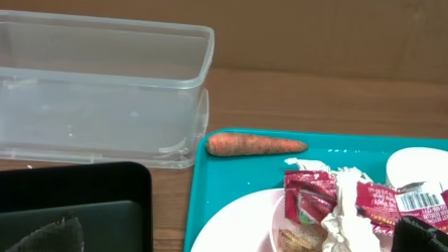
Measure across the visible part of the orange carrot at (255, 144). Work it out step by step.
Actual span ≈ 12.3 cm
Opposite edges: (206, 144), (306, 144)
Span in the image = 306 − 206 = 100 px
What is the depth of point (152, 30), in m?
0.456
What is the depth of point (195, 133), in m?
0.403
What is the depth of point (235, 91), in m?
0.536
